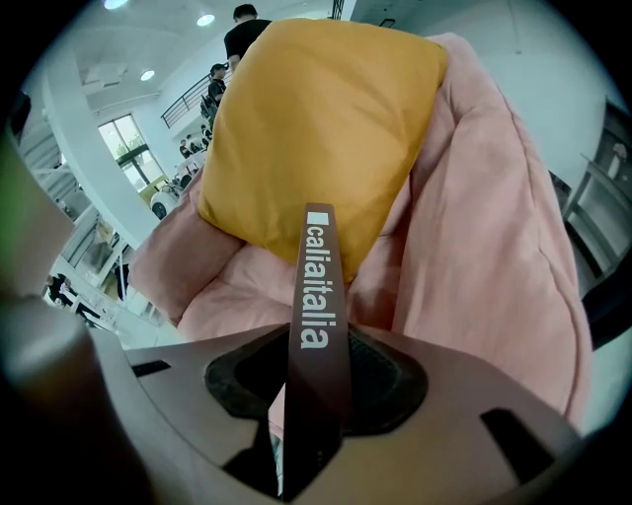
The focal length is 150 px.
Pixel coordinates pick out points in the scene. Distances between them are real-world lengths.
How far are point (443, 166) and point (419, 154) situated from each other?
80 millimetres

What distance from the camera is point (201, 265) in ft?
0.893

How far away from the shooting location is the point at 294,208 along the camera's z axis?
0.209 meters

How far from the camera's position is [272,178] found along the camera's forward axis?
194mm

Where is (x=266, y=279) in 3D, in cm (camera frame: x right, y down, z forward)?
(-10.9, 6.1, 29.9)

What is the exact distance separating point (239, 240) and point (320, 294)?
320 mm

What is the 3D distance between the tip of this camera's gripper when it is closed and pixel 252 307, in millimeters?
203

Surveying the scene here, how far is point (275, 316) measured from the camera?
255 millimetres

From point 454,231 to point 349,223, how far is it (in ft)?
0.436

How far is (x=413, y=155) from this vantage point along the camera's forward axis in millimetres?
174

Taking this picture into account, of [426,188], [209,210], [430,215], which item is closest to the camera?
[430,215]

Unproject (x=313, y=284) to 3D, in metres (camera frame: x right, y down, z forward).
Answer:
(-0.003, 0.023, 0.098)

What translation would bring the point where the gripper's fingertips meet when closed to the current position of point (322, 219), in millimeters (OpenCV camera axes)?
(11, -80, 22)

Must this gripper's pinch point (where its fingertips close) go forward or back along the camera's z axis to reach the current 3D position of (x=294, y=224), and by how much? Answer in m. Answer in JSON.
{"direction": "forward", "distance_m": 0.113}

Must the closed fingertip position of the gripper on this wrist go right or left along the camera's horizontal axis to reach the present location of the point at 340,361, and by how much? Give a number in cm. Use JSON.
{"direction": "right", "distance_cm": 1.9}

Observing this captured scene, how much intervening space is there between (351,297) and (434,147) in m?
0.275

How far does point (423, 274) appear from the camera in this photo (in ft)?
0.382

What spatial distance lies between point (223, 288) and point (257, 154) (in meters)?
0.266

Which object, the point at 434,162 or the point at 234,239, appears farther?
the point at 234,239

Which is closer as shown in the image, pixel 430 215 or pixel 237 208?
pixel 430 215

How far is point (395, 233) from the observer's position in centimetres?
27.3

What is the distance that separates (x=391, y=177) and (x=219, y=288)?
14.73 inches

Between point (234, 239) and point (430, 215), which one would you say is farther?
point (234, 239)

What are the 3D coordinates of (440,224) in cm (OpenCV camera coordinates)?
(11.2, -2.4, 11.2)

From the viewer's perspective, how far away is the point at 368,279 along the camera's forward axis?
0.233 m

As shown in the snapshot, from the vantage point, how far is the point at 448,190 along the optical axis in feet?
0.364

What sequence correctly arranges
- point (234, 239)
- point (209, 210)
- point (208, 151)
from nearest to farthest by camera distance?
1. point (208, 151)
2. point (209, 210)
3. point (234, 239)
